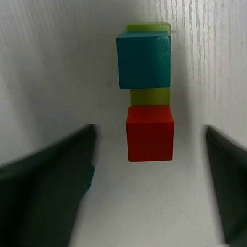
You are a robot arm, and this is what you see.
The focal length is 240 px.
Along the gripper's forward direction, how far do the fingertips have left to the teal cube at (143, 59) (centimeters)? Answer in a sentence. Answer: Counting only the direction the gripper points, the teal cube at (143, 59) is ahead of the jaw tips by 0.7 centimeters.
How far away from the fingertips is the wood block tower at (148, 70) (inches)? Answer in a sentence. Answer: Measured from the fingertips, the wood block tower at (148, 70) is 1.8 inches away.
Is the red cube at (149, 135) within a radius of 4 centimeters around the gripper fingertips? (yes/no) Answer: yes
